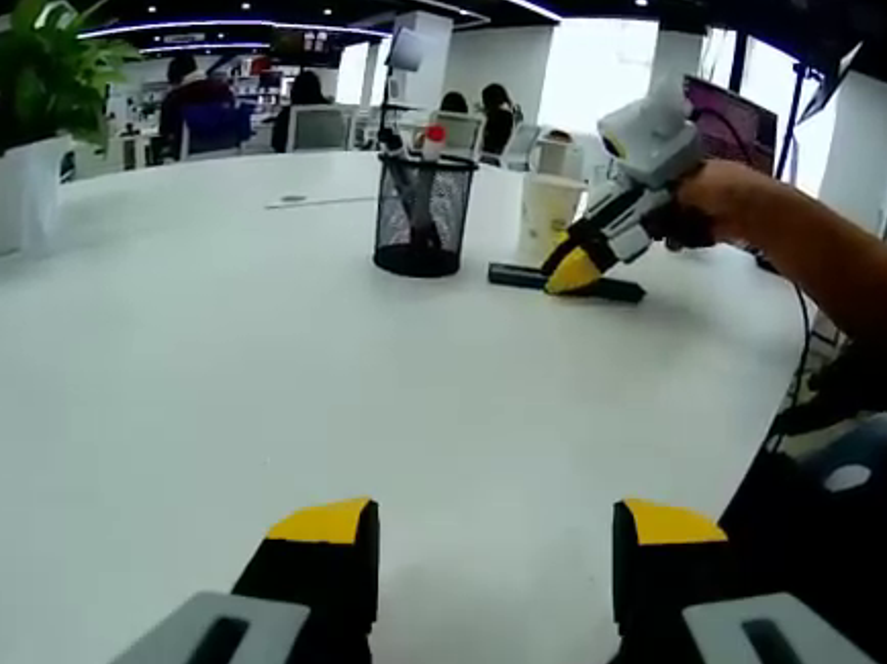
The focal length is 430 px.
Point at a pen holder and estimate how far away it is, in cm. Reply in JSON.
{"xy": [424, 197], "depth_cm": 33.8}
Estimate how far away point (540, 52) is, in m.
5.05
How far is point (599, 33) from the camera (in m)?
4.53
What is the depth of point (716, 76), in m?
3.67
